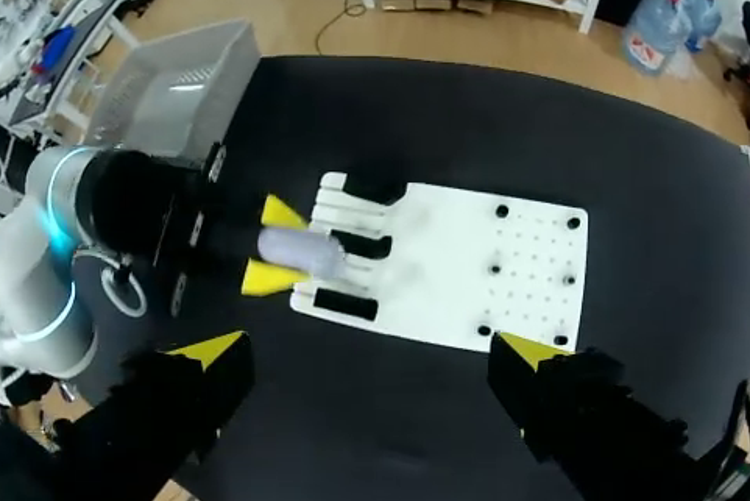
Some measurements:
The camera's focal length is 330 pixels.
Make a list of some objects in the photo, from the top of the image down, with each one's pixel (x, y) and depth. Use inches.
- gray plastic crate: [178, 95]; 19.3 in
- white perforated board: [460, 262]; 12.4 in

